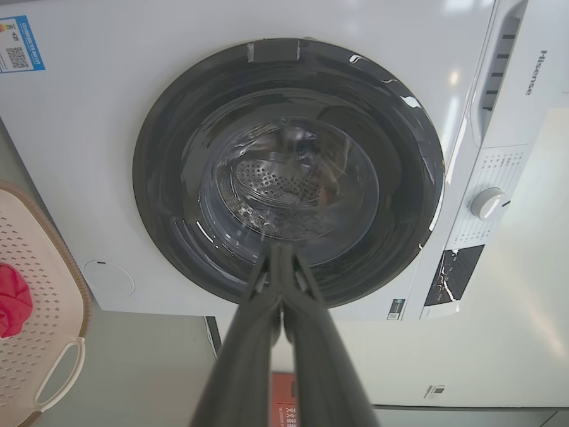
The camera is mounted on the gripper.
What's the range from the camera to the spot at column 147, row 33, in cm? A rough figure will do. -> 47 cm
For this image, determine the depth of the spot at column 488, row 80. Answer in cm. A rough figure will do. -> 49 cm
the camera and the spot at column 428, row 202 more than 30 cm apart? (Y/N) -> Y
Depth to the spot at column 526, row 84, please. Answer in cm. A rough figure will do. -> 50 cm
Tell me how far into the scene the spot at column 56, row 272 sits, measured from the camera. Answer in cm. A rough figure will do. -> 51 cm
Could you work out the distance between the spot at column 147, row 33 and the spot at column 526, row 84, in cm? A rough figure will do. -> 60 cm
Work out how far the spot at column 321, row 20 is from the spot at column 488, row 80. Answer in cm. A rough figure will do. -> 28 cm
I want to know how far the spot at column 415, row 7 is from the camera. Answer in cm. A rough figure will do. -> 44 cm
